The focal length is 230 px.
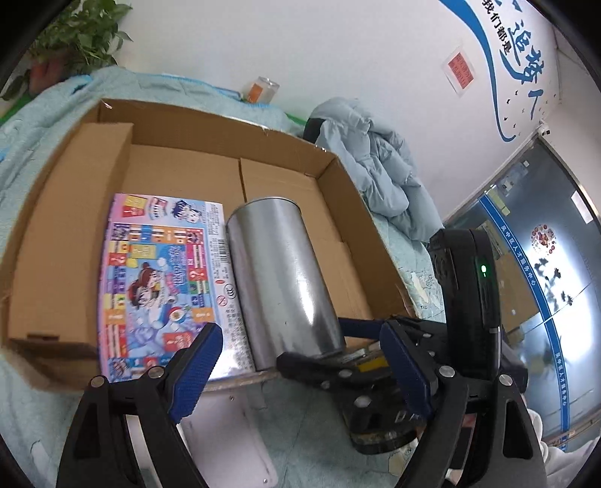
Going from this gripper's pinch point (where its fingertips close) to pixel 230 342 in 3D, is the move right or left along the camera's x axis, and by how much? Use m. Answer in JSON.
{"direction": "left", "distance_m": 0.055}

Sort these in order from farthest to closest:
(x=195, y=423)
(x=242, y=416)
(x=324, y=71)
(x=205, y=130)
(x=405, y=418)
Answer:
(x=324, y=71)
(x=205, y=130)
(x=242, y=416)
(x=195, y=423)
(x=405, y=418)

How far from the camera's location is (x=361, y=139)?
1.484 feet

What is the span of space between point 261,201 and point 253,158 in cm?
19.6

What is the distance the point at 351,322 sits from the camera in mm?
218

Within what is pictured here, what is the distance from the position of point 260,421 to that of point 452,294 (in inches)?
7.36

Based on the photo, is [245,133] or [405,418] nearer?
[405,418]

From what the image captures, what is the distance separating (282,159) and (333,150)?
5.35 inches

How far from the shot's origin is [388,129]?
18.17 inches

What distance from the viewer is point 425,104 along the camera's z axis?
803 millimetres

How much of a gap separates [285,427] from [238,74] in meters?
0.85

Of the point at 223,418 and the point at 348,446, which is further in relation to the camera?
the point at 348,446

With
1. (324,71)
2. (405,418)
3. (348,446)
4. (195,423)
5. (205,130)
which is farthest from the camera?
(324,71)

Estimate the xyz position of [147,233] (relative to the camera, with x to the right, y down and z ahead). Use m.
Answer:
(-0.135, -0.023, 0.171)

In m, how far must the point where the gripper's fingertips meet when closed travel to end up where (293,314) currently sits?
0.04

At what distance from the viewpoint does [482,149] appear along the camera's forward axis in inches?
46.75

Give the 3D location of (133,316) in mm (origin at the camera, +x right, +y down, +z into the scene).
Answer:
(-123, 42, 134)

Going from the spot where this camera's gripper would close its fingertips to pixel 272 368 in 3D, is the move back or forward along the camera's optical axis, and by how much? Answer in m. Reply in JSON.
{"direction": "forward", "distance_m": 0.028}

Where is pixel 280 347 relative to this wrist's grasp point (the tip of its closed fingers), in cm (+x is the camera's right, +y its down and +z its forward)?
(-1.4, 3.1, 3.3)

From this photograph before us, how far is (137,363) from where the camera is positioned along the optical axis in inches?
4.70

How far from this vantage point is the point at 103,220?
0.450 ft

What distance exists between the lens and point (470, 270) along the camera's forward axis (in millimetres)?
103

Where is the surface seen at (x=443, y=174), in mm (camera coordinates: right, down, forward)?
(1019, -608, 1337)

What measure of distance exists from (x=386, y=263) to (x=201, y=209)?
0.26 metres

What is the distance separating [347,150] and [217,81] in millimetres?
492

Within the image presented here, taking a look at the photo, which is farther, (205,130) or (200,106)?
(200,106)

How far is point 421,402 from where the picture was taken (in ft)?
0.20
